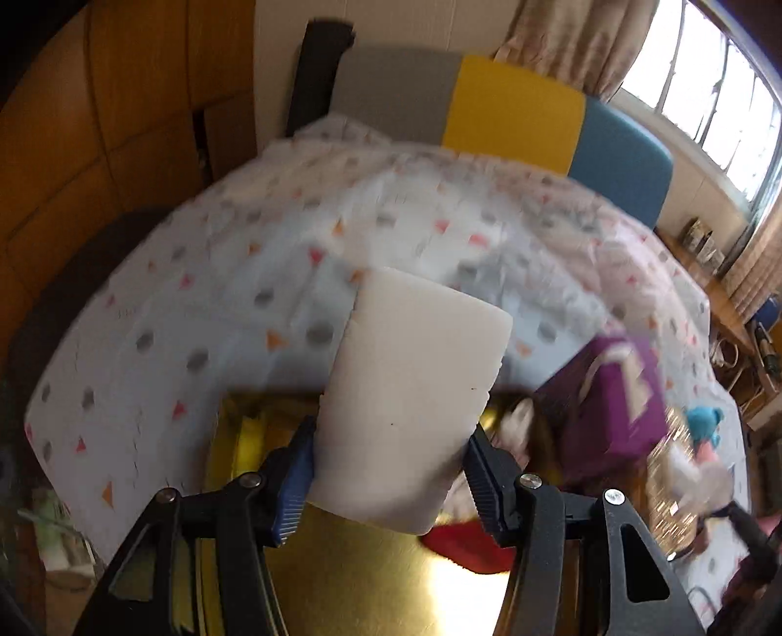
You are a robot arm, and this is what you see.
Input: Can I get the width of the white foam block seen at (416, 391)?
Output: approx. 5.7 centimeters
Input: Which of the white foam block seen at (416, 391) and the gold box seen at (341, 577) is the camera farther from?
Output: the gold box
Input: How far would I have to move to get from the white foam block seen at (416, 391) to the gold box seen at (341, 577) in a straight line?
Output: approx. 20.0 centimeters
